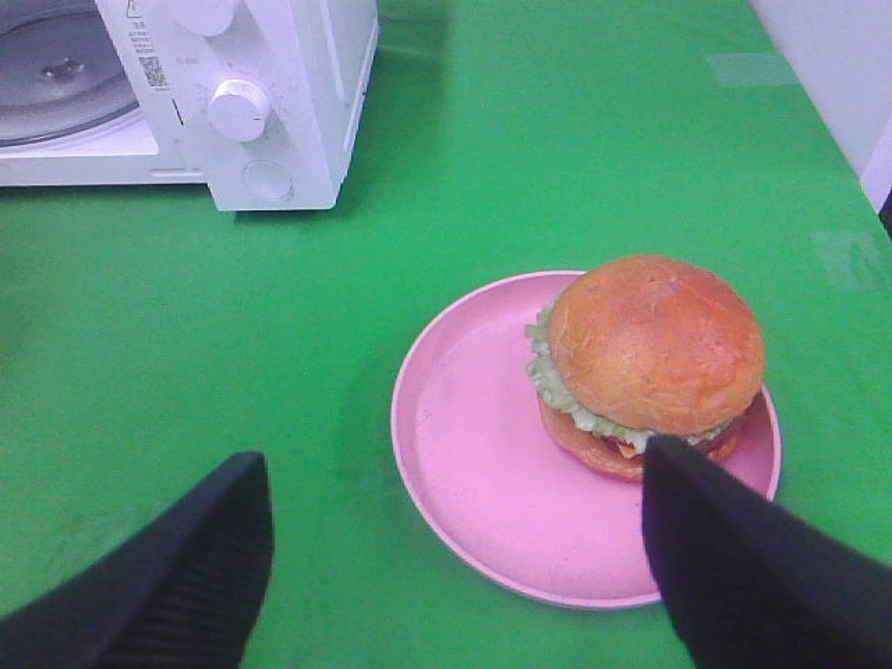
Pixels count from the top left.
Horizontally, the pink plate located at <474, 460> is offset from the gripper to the right.
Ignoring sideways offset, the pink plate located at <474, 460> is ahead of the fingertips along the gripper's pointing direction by 9.5 inches.
